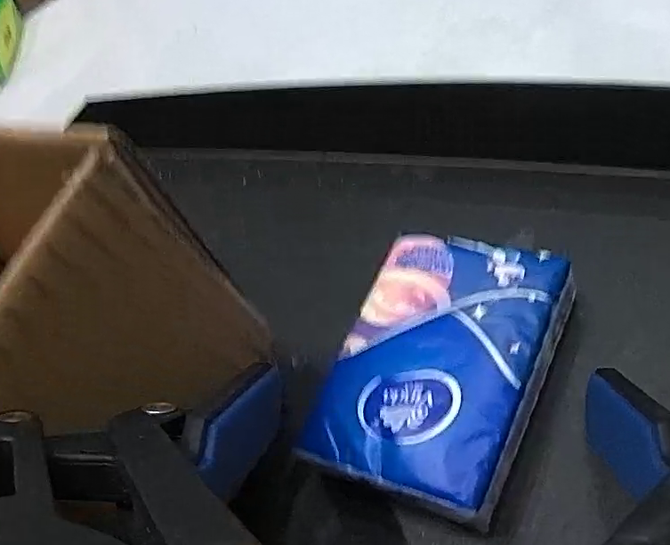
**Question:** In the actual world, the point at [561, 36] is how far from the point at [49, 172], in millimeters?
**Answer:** 189 mm

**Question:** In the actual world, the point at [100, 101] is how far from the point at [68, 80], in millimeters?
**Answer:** 187 mm

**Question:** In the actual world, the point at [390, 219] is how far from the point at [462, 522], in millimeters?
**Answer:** 102 mm

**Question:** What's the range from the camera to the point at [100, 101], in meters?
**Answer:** 0.273 m

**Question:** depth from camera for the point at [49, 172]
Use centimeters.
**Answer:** 14.6 cm

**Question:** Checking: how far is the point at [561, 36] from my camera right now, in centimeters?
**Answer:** 23.1 cm

